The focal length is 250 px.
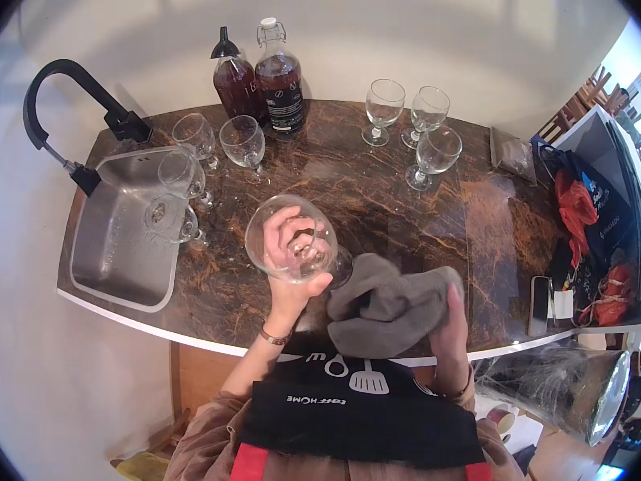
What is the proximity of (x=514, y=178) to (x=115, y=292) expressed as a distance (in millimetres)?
1193

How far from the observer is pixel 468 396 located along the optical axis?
0.26 m

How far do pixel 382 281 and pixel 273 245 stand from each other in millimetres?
124

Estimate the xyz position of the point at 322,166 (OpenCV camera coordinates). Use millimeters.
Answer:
(5, -160, 522)

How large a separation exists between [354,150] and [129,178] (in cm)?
75.5

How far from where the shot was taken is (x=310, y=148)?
1.756 feet

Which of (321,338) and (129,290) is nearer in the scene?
(321,338)

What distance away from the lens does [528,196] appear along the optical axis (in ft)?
1.65

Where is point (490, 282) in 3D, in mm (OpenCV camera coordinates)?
(379, 96, 453)

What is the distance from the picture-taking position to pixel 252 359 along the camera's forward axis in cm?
30.2

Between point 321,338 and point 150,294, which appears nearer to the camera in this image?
point 321,338

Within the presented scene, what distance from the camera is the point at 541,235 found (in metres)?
0.47

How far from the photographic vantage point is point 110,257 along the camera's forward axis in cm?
62.7

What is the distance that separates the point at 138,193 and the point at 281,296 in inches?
33.37

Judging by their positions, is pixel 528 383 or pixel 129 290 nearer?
pixel 528 383

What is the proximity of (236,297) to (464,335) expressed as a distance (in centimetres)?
39.5

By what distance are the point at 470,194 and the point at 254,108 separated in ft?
1.76

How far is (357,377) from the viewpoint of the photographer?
0.876 ft

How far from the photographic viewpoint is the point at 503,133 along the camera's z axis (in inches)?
19.83

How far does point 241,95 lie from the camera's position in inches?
17.30

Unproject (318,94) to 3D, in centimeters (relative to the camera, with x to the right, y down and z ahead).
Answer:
(-0.6, -38.2, 56.8)
